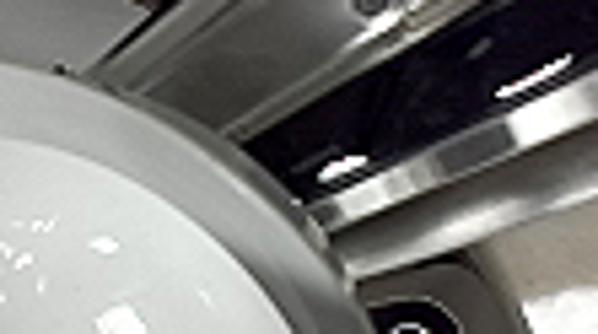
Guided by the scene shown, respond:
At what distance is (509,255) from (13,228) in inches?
31.35

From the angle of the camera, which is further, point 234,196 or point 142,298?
point 142,298

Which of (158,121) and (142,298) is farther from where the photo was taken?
(142,298)

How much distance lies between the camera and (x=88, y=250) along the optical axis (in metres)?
0.171

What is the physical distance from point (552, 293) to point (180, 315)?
745 millimetres

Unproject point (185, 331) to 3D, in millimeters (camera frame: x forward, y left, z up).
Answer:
(169, 41, -59)

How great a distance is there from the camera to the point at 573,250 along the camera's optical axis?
0.768 m

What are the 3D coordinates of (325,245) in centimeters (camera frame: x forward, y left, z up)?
(15.2, -0.8, -2.4)

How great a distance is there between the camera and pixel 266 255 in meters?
0.144

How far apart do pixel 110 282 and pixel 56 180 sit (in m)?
0.043

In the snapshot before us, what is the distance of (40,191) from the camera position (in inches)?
6.44

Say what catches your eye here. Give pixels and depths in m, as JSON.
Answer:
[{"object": "white bowl", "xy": [78, 293], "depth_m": 0.176}]

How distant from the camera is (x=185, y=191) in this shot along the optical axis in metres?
0.144

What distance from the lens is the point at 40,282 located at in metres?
0.176

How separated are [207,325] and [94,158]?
0.068 m

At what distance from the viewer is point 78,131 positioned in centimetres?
14.7

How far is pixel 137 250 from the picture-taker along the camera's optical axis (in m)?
0.166
